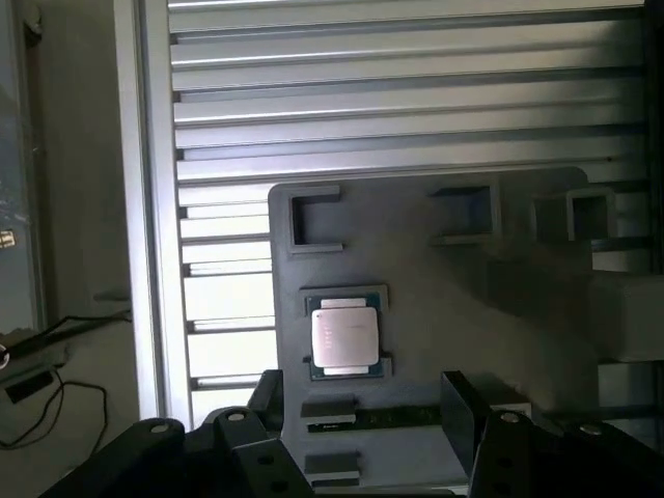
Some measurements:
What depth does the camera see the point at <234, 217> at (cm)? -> 28.0 centimeters
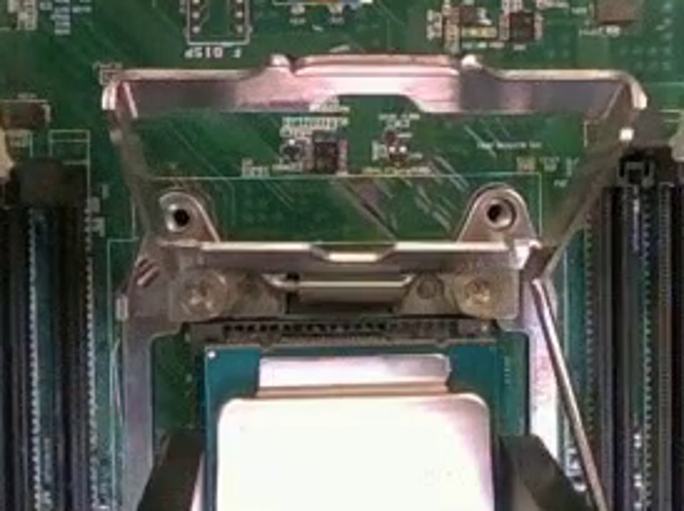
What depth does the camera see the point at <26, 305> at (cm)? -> 17.1 centimeters
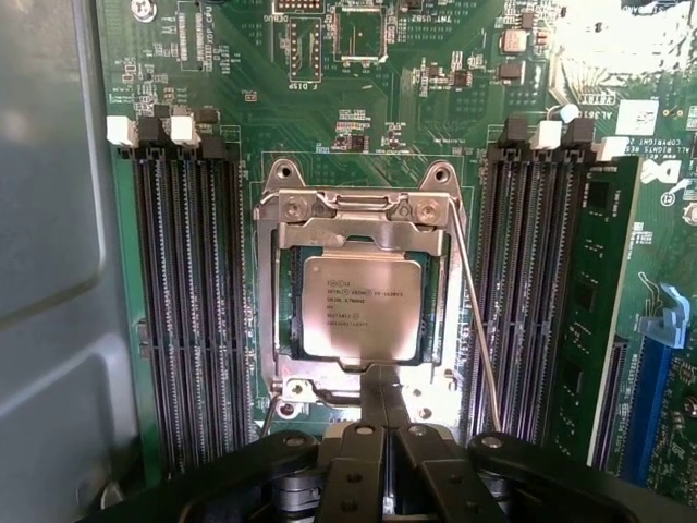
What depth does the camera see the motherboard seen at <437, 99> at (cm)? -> 14.7 centimeters
